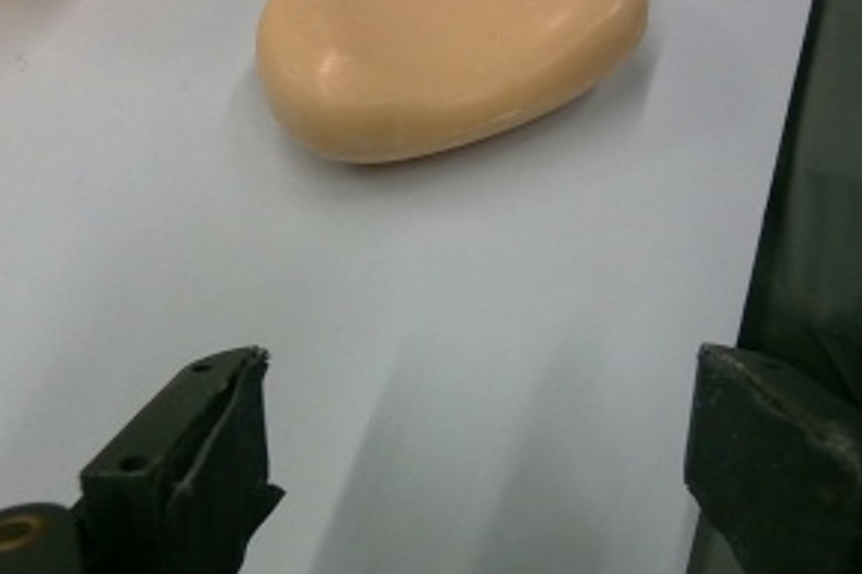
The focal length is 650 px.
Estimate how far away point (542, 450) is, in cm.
13.4
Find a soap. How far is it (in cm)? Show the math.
Pixel: (453, 60)
Edge pixels: (260, 72), (610, 72)
Size in pixels = 610 − 260 = 350 px
Real size ≈ 8.1 cm
Depth = focal length × real size ÷ size in pixels = 650 × 8.1 ÷ 350 = 15.0 cm
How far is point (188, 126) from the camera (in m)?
0.168
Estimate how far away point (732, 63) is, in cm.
15.9
